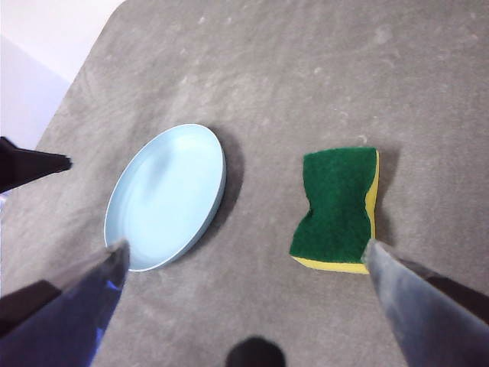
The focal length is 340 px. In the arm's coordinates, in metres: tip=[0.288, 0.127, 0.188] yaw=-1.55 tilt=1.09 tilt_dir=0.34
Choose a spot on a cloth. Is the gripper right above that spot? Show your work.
Cloth: pixel (335, 207)
Where the gripper would land: (369, 339)
Gap right in the picture ≈ 0.003 m
Gap up in the picture ≈ 0.091 m
Picture right, in the arm's axes = (cos(yaw), sin(yaw)) = (cos(-1.55), sin(-1.55)) = (0.021, -1.000)
Picture up, in the arm's axes = (-sin(yaw), cos(yaw)) = (1.000, 0.021)
Move = gap right × picture right + gap up × picture up = 0.003 × (0.021, -1.000) + 0.091 × (1.000, 0.021) = (0.091, -0.001) m
Goal = tip + move = (0.288, 0.127) + (0.091, -0.001) = (0.379, 0.126) m
Distance to move = √(0.091² + (-0.001)²) = 0.091 m
Lined up (within 0.02 m)? 0.091 ≥ 0.02, so no
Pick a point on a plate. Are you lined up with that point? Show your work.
Plate: pixel (169, 196)
Where the gripper would land: (369, 339)
Gap right in the picture ≈ -0.222 m
Gap up in the picture ≈ 0.195 m
Picture right, in the arm's axes = (cos(yaw), sin(yaw)) = (cos(-1.55), sin(-1.55)) = (0.021, -1.000)
Picture up, in the arm's axes = (-sin(yaw), cos(yaw)) = (1.000, 0.021)
Move = gap right × picture right + gap up × picture up = -0.222 × (0.021, -1.000) + 0.195 × (1.000, 0.021) = (0.190, 0.226) m
Goal = tip + move = (0.288, 0.127) + (0.190, 0.226) = (0.478, 0.353) m
Distance to move = √(0.190² + 0.226²) = 0.295 m
Lined up (within 0.02 m)? 0.295 ≥ 0.02, so no
